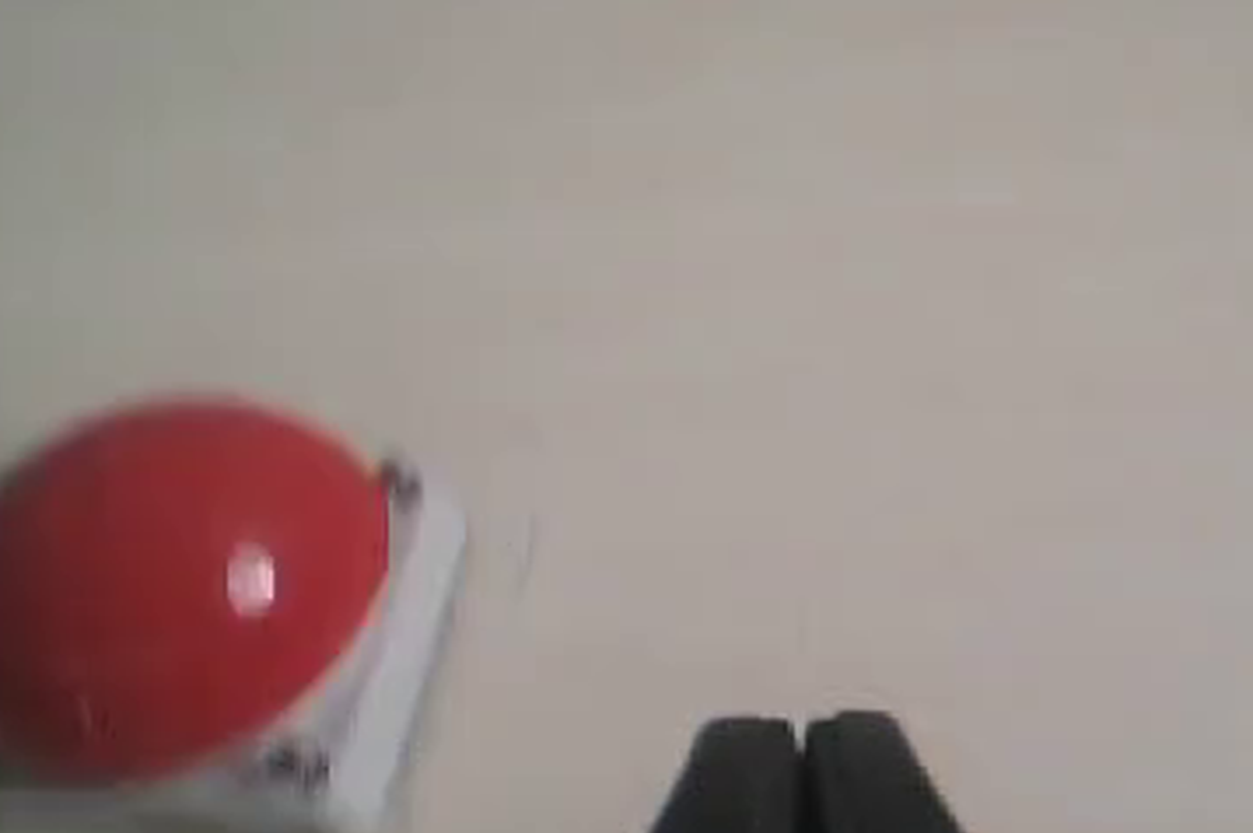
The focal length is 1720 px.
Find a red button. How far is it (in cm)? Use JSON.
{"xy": [176, 568], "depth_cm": 32.3}
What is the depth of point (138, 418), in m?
0.344
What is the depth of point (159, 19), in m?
0.546
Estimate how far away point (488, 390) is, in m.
0.420
